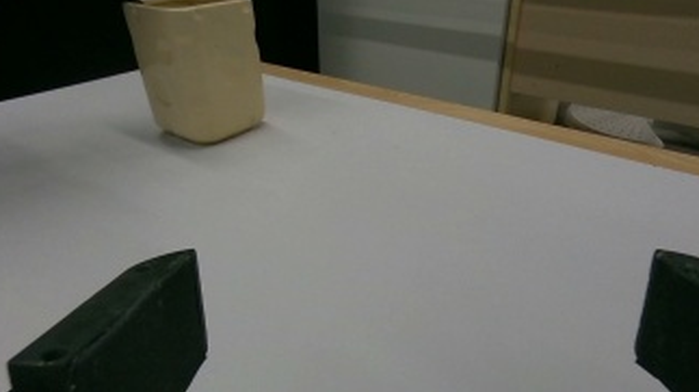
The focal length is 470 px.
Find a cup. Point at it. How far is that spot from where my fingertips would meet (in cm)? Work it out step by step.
Where the fingertips would meet: pixel (414, 265), depth: about 11.2 cm
Cup: pixel (200, 66), depth: about 36.7 cm
Forward = object depth - fingertip depth = 36.7 - 11.2 = 25.5 cm
Right of the fingertips: about -14.8 cm
Down from the fingertips: about -14.1 cm
Total distance = sqrt(forward^2 + right^2 + down^2) = sqrt(25.5^2 + (-14.8)^2 + (-14.1)^2) = 32.7 cm
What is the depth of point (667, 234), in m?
0.288
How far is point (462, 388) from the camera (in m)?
0.194
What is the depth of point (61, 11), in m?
0.912
